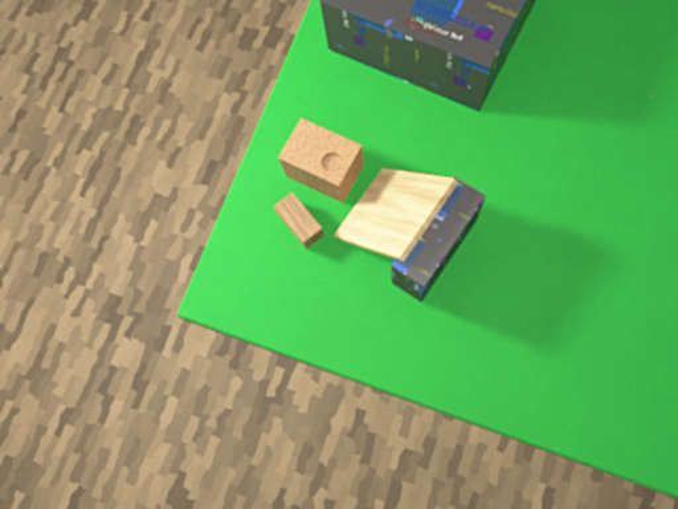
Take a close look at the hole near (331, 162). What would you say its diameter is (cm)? About 2 cm.
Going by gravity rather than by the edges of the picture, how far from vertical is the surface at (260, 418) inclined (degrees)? About 90°.
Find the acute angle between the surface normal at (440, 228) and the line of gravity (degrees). About 0°.
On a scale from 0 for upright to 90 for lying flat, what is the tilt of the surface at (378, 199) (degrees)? About 46°.
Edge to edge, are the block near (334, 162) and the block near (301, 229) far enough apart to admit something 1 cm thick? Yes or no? Yes.
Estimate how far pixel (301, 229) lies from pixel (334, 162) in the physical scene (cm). About 8 cm.
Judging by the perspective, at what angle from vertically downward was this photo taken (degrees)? About 17°.
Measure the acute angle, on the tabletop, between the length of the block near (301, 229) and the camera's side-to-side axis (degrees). About 51°.
